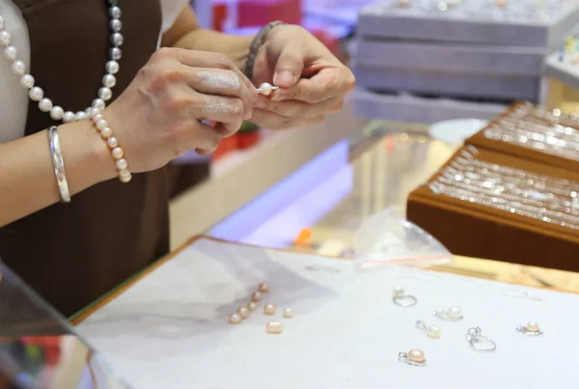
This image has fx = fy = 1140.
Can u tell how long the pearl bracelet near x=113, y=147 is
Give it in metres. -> Looks like 0.059 m.
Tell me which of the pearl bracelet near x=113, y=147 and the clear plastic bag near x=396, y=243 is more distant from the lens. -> The clear plastic bag, by depth.
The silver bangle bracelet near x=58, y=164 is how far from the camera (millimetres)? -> It's roughly 906 mm from the lens.
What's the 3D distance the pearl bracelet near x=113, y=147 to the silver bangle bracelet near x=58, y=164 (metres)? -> roughly 0.046 m
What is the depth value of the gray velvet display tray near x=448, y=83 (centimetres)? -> Depth: 172.2 cm.
